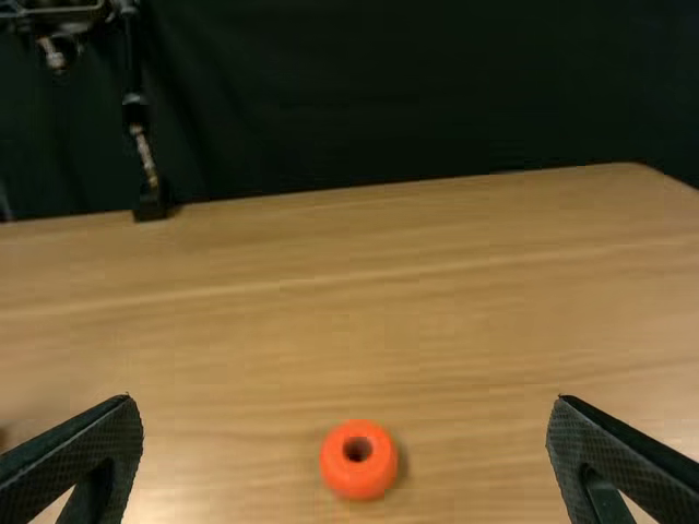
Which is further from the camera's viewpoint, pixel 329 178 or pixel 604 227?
pixel 329 178

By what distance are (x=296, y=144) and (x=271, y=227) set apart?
0.21m

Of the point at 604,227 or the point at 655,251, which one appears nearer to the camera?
the point at 655,251

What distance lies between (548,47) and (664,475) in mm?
696

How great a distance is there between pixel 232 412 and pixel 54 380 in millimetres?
157

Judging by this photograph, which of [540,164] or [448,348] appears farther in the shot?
[540,164]

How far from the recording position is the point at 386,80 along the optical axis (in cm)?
63.4

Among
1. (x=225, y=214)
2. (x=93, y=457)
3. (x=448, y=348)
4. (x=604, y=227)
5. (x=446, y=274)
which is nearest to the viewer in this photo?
(x=93, y=457)

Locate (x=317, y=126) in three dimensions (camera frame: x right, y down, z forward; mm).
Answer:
(-40, -217, 668)

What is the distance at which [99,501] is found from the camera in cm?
8.1

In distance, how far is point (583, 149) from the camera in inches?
26.67

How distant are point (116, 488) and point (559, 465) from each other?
0.09m

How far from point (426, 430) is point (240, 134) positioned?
55.9 centimetres

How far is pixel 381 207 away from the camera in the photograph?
1.821 feet

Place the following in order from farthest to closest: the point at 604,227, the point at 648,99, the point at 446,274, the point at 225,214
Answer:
the point at 648,99 → the point at 225,214 → the point at 604,227 → the point at 446,274

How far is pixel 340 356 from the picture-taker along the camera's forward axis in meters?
0.33

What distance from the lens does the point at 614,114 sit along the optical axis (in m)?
0.65

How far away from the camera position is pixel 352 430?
0.25 metres

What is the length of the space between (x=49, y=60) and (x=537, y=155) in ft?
2.23

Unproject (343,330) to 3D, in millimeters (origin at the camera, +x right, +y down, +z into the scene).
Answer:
(1, 55, 354)

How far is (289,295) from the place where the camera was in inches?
15.87

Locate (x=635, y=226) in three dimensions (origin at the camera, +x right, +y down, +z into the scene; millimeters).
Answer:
(323, -41, 464)

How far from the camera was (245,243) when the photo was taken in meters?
0.50
